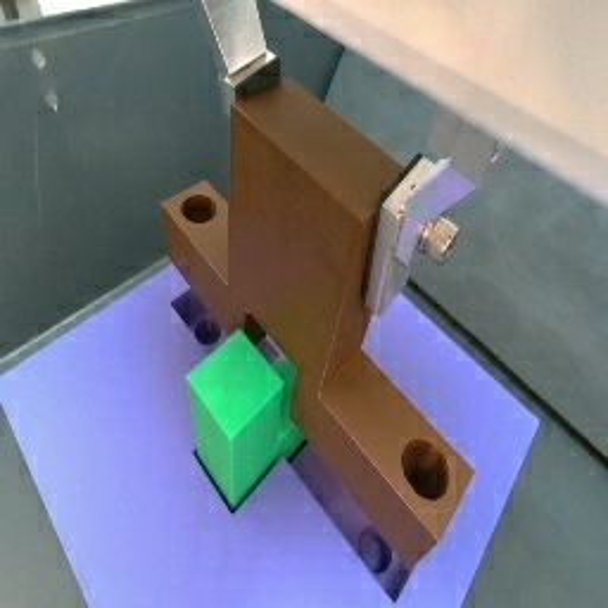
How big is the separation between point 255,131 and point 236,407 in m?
0.081

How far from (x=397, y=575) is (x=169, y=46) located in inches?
12.34

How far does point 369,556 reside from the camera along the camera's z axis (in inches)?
7.99

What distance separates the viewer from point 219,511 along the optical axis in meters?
0.181

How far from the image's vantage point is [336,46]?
0.402 metres

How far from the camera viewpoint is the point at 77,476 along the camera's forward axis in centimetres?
18.0

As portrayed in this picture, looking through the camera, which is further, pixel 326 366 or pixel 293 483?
pixel 293 483

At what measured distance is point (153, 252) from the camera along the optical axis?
1.094 ft

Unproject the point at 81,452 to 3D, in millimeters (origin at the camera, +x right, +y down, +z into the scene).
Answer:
(-110, 57, 187)

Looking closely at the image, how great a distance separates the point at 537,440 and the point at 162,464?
279 mm

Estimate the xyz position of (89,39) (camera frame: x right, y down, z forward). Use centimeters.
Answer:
(-14.2, -13.5, 25.0)

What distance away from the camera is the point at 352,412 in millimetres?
153

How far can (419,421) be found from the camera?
0.156 m

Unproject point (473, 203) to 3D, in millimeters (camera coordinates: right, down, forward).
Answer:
(160, -68, 334)

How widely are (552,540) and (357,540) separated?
151 millimetres

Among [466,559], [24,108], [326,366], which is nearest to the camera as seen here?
[326,366]

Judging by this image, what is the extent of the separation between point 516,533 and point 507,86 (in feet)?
0.858

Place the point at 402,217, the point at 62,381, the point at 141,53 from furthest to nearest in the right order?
the point at 141,53, the point at 62,381, the point at 402,217

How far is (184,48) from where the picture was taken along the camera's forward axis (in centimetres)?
29.4

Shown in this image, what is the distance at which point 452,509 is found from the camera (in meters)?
0.136

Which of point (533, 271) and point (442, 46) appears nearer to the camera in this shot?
point (442, 46)

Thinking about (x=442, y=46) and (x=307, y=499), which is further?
(x=307, y=499)

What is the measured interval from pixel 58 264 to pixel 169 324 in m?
0.112
